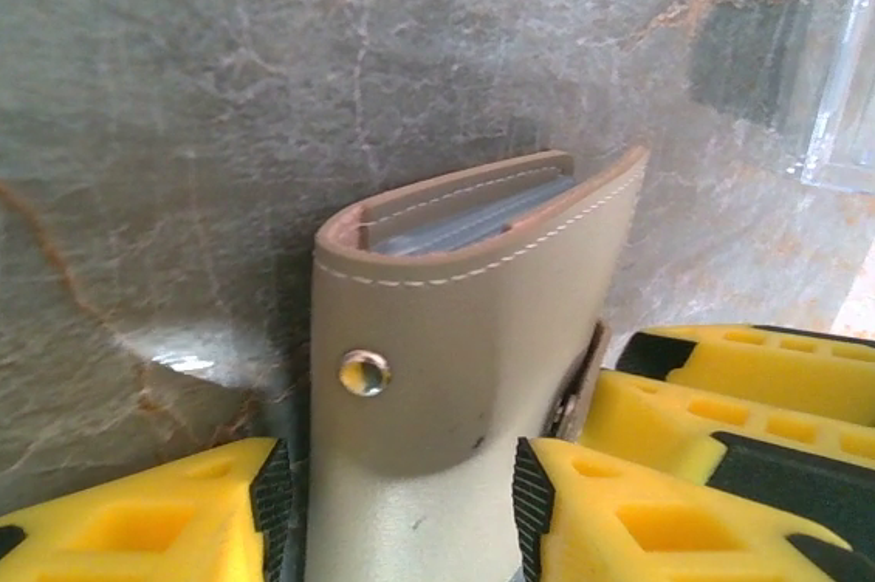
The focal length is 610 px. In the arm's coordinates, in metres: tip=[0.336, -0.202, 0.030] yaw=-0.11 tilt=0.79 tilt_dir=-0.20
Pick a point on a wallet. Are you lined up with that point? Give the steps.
Wallet: at (398, 502)
Where the gripper would land if lowered straight down: (401, 465)
Offset right in the picture ~ -0.004 m
Offset up in the picture ~ -0.003 m
Picture right, in the arm's axes = (cos(yaw), sin(yaw)) = (cos(-0.11), sin(-0.11)) = (0.994, -0.110)
Picture up, in the arm's axes = (-sin(yaw), cos(yaw)) = (0.110, 0.994)
Move = offset right * picture right + offset up * picture up = -0.004 * (0.994, -0.110) + (-0.003) * (0.110, 0.994) = (-0.004, -0.003) m
Target = tip + move = (0.336, -0.202) + (-0.004, -0.003) = (0.332, -0.205) m
Distance to move = sqrt((-0.004)**2 + (-0.003)**2) = 0.005 m
Lined up (within 0.02 m)? 0.005 < 0.02, so yes
